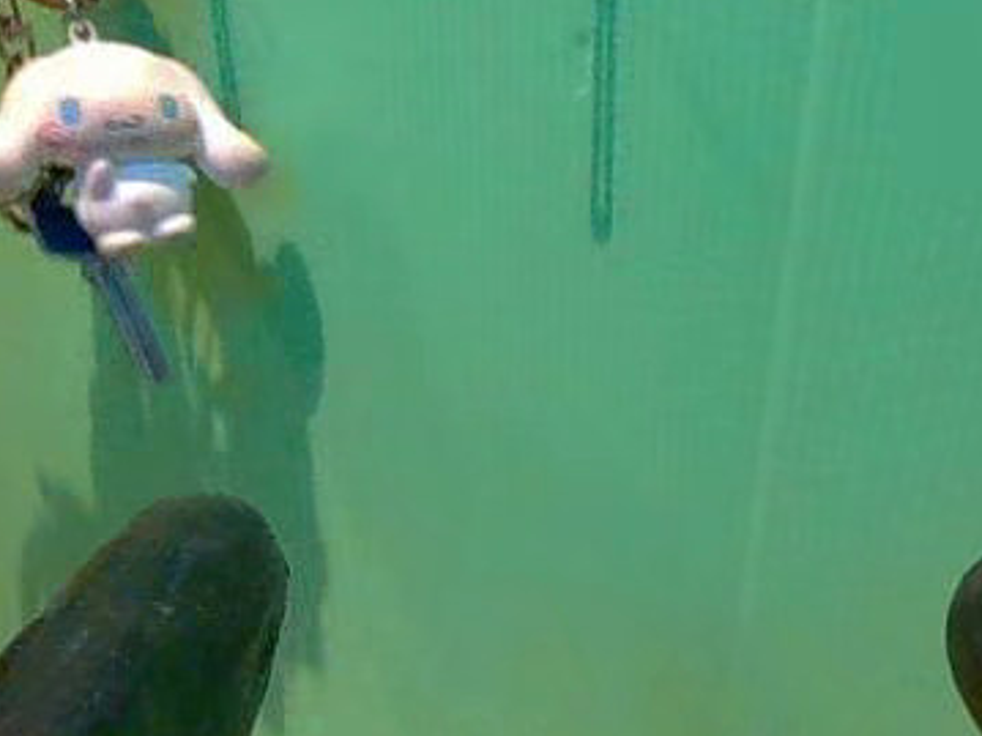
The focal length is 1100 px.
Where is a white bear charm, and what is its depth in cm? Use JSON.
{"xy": [118, 113], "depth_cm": 19.0}
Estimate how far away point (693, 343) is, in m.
0.223
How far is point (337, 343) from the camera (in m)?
0.277
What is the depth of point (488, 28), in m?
0.219
